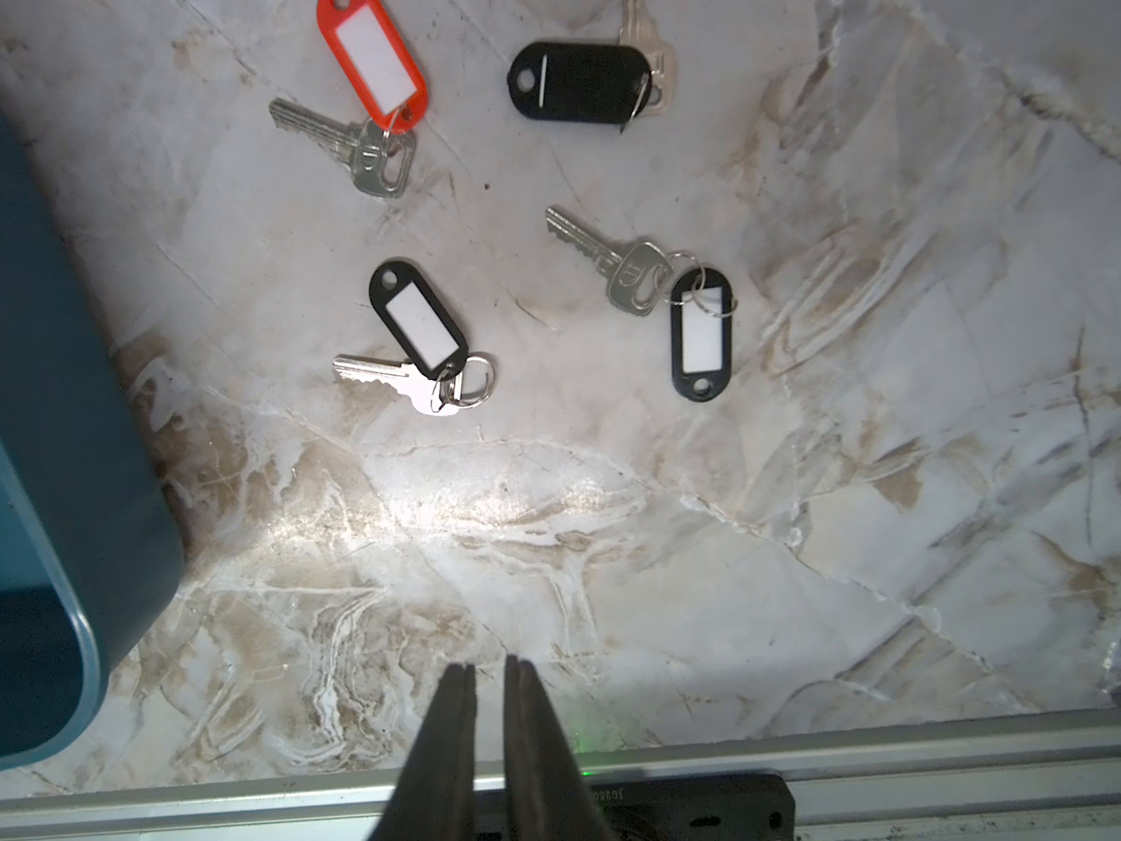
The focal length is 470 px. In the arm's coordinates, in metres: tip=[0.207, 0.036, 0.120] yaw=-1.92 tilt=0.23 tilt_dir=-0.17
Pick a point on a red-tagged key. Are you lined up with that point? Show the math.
Red-tagged key: pixel (358, 30)
Where the gripper would land: (505, 479)
Error right in the picture ≈ -0.053 m
Error up in the picture ≈ 0.153 m
Picture right, in the arm's axes = (cos(yaw), sin(yaw)) = (cos(-1.92), sin(-1.92)) = (-0.342, -0.940)
Picture up, in the arm's axes = (-sin(yaw), cos(yaw)) = (0.940, -0.342)
Move = error right × picture right + error up × picture up = -0.053 × (-0.342, -0.940) + 0.153 × (0.940, -0.342) = (0.162, -0.003) m
New position = tip + move = (0.207, 0.036) + (0.162, -0.003) = (0.369, 0.033) m
Distance to move = √(0.162² + (-0.003)²) = 0.162 m
Lined up (within 0.02 m)? 0.162 ≥ 0.02, so no
